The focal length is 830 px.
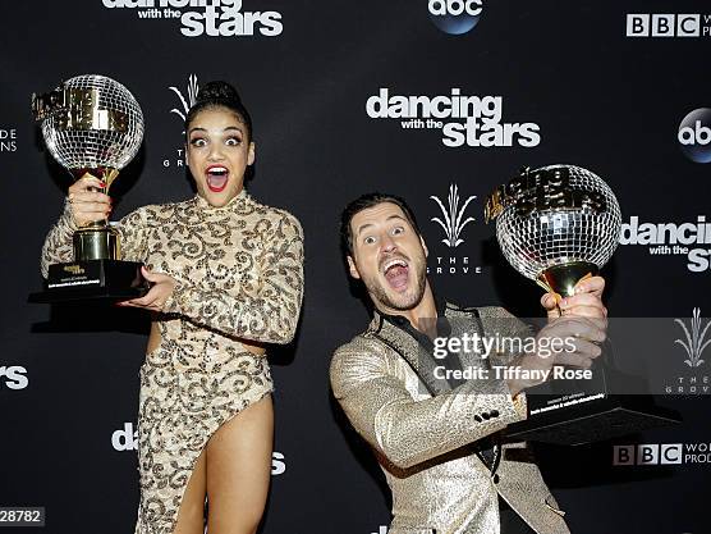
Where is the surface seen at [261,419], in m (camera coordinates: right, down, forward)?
(-0.26, 0.42, 2.31)

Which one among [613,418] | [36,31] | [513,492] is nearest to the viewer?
[613,418]

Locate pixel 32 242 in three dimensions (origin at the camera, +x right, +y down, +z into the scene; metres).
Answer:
(-1.14, -0.09, 2.93)

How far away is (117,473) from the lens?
2984mm

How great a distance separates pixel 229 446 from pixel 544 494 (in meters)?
0.85

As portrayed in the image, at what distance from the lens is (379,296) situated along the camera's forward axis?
2.20 meters

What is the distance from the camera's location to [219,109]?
2.31 meters

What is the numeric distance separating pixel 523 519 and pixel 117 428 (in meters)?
1.63

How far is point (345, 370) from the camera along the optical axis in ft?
6.71

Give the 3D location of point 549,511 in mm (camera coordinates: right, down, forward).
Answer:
(463, 584, 1995)

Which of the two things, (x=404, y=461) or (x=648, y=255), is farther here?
(x=648, y=255)

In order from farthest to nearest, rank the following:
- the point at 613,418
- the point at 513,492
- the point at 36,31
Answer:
the point at 36,31 > the point at 513,492 > the point at 613,418

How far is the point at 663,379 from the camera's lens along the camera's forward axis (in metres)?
3.06

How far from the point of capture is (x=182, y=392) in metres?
2.27

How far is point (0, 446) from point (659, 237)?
8.17 feet

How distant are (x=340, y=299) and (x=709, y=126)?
1.47 meters

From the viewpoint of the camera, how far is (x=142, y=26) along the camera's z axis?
289 centimetres

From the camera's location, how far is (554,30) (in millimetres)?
2979

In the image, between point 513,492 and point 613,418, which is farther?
point 513,492

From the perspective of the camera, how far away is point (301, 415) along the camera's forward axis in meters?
3.00

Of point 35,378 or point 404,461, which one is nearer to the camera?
point 404,461

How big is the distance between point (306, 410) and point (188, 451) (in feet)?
2.59

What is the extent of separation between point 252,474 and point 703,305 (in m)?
1.79
